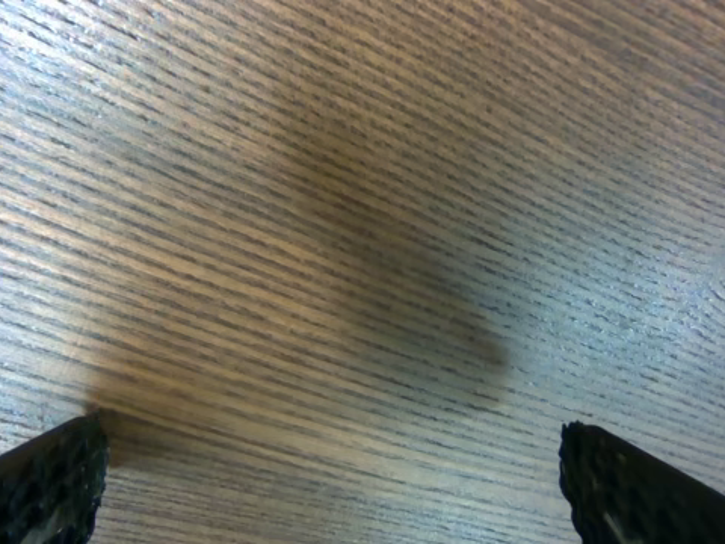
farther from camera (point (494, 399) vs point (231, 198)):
Point (494, 399).
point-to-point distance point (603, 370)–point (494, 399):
2.6 centimetres.
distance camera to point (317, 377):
10.1 centimetres.
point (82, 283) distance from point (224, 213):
2.9 centimetres.
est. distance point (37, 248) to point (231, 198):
3.5 centimetres.
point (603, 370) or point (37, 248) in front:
Point (37, 248).
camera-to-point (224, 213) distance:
8.8 centimetres.
